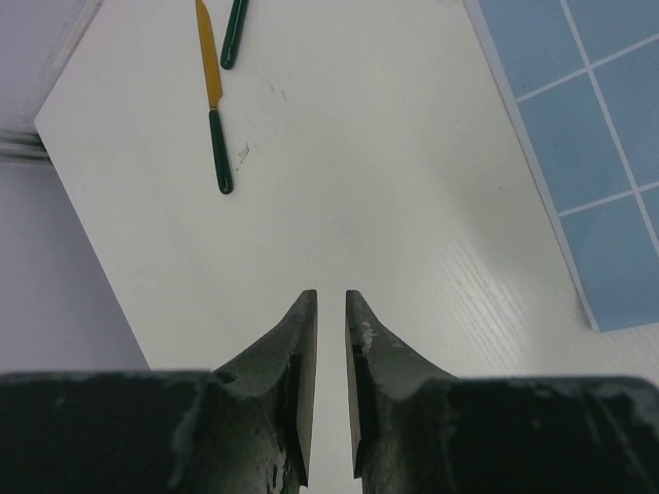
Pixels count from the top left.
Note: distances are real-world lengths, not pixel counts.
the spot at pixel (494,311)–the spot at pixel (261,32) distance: 31.3 cm
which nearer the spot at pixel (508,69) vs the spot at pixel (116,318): the spot at pixel (508,69)
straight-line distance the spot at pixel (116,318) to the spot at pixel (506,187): 50.7 cm
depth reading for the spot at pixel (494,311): 29.0 cm
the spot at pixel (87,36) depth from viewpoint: 47.9 cm
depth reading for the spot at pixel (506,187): 28.0 cm
